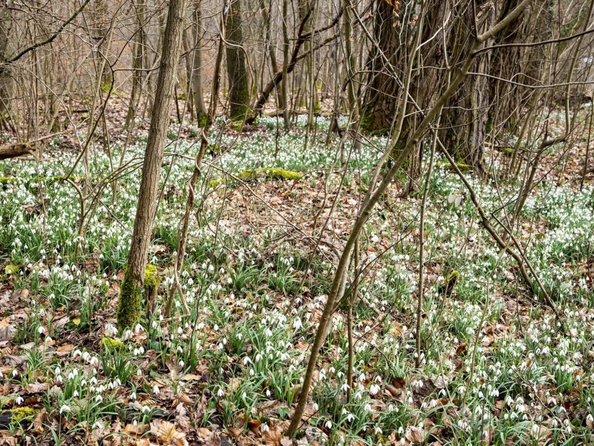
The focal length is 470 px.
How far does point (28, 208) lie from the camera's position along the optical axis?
6.03m

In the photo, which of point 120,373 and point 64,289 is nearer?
point 120,373

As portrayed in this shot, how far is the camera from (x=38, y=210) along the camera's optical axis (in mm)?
6041

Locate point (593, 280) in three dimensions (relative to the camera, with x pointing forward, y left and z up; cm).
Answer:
(614, -382, -74)

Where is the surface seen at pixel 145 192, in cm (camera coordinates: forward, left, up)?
(359, 117, 24)

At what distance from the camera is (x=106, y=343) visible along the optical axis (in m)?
3.51

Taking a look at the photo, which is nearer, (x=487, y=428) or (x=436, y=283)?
(x=487, y=428)

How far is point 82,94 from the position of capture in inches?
446

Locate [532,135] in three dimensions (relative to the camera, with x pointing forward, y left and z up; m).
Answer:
(13.97, -6.92, 2.57)

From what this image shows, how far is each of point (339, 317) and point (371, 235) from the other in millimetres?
1987

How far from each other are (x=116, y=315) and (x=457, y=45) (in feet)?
12.9

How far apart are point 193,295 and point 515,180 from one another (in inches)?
274

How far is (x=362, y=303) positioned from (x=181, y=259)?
195 centimetres

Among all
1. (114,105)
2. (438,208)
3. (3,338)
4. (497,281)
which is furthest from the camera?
(114,105)

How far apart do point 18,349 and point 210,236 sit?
7.66 ft

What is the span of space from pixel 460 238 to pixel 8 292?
5504mm

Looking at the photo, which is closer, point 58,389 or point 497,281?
point 58,389

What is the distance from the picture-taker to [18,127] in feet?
32.0

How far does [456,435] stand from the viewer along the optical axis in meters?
3.38

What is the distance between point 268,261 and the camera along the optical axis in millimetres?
5440

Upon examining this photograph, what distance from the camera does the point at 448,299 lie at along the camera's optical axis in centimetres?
505

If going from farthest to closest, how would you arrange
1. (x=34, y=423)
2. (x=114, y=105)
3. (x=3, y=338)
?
(x=114, y=105), (x=3, y=338), (x=34, y=423)

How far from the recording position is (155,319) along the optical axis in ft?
13.1
